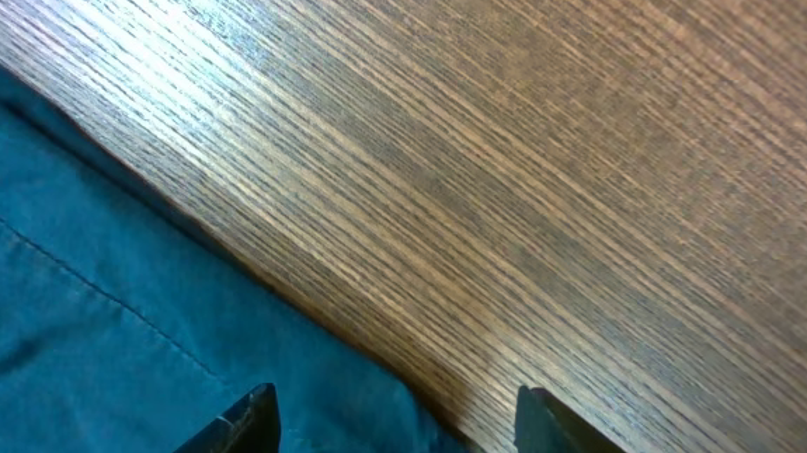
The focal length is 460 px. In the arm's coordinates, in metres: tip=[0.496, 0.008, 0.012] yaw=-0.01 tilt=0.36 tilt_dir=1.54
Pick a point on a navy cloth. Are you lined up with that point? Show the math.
Navy cloth: at (124, 333)
Spot straight below the gripper: (407, 371)
Error right in the picture ≈ -0.074 m
Error up in the picture ≈ 0.008 m
Picture right, in the arm's axes = (cos(yaw), sin(yaw)) = (cos(-0.01), sin(-0.01)) = (1.000, -0.010)
Picture up, in the arm's axes = (-sin(yaw), cos(yaw)) = (0.010, 1.000)
Move = error right × picture right + error up × picture up = -0.074 × (1.000, -0.010) + 0.008 × (0.010, 1.000) = (-0.074, 0.009) m
Target = tip + move = (0.496, 0.008) + (-0.074, 0.009) = (0.422, 0.017) m
Length of the move = √((-0.074)² + 0.009²) = 0.075 m
Lined up (within 0.02 m)? 0.075 ≥ 0.02, so no
